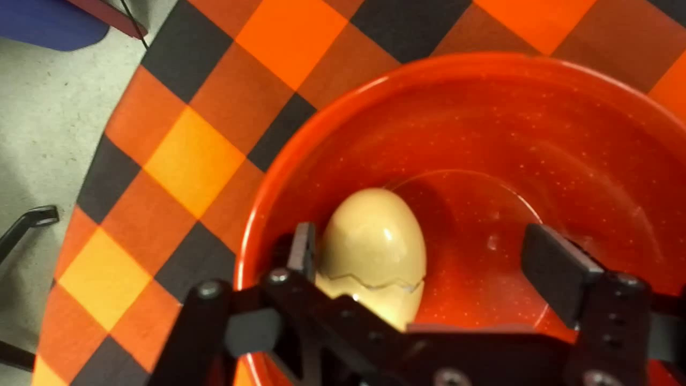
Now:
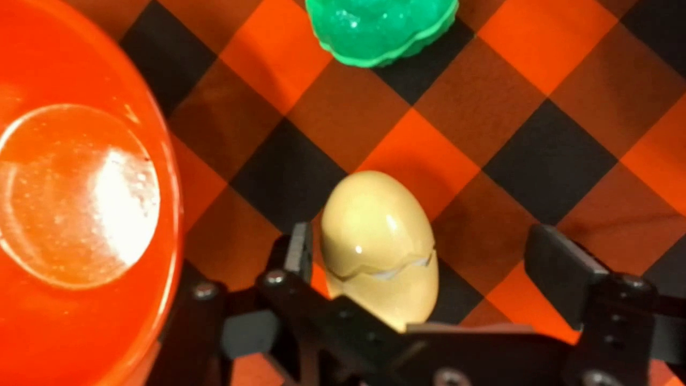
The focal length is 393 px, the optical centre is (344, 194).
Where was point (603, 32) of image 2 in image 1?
out of view
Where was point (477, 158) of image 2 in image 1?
out of view
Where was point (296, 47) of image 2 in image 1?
out of view
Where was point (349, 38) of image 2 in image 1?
out of view
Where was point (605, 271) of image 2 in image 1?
on the gripper
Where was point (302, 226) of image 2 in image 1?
on the gripper
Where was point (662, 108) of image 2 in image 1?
out of view
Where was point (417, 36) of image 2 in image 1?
out of view
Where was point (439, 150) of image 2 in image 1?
out of view
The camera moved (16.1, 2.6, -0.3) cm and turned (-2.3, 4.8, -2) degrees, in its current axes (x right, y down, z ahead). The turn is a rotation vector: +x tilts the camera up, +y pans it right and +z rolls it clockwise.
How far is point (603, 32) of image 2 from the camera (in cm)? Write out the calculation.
Same point in image 1: out of view, so can't triangulate
Depth by eye ≈ 16.0 cm
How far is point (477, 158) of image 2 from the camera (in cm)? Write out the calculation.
Same point in image 1: out of view, so can't triangulate
Depth by eye ≈ 16.8 cm
